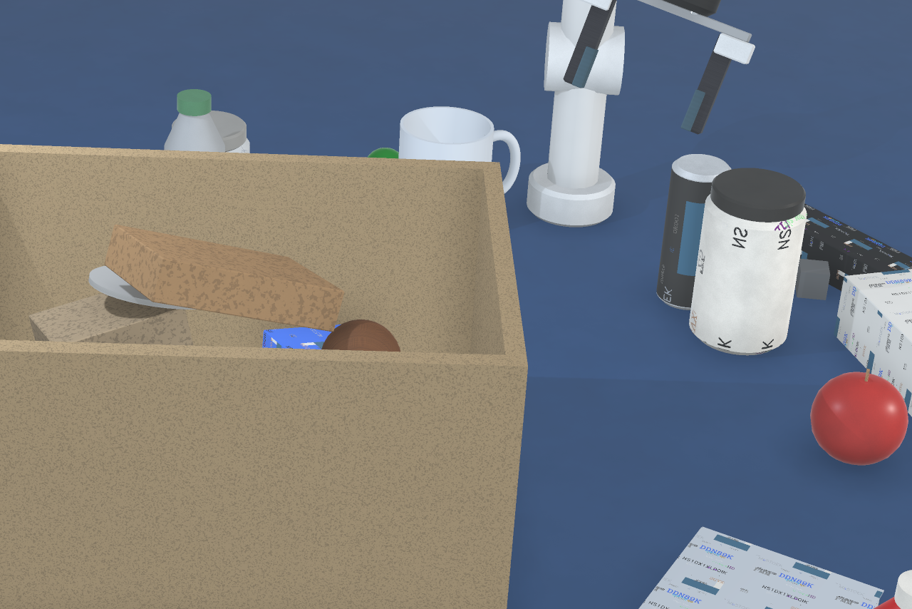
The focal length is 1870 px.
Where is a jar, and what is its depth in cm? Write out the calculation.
Location: (748, 261)
Endpoints: (736, 353), (761, 169)
Span in pixels = √((761 − 736)² + (353 − 169)²) = 186 px
Actual span ≈ 16.0 cm
Distance = focal length × actual span ÷ span in pixels = 1870 × 16.0 ÷ 186 = 160.9 cm
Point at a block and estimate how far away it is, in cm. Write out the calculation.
Location: (812, 279)
Endpoints: (810, 298), (814, 260)
Span in pixels = √((814 − 810)² + (298 − 260)²) = 38 px
Actual span ≈ 3.5 cm
Distance = focal length × actual span ÷ span in pixels = 1870 × 3.5 ÷ 38 = 172.2 cm
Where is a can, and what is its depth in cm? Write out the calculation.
Location: (685, 226)
Endpoints: (663, 300), (705, 154)
Span in pixels = √((705 − 663)² + (300 − 154)²) = 152 px
Actual span ≈ 13.8 cm
Distance = focal length × actual span ÷ span in pixels = 1870 × 13.8 ÷ 152 = 169.8 cm
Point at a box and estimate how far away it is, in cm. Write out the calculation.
Location: (222, 279)
Endpoints: (106, 257), (341, 302)
Span in pixels = √((341 − 106)² + (302 − 257)²) = 239 px
Actual span ≈ 16.5 cm
Distance = focal length × actual span ÷ span in pixels = 1870 × 16.5 ÷ 239 = 129.1 cm
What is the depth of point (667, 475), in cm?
145.3
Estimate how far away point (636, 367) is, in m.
1.593
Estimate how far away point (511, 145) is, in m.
1.797
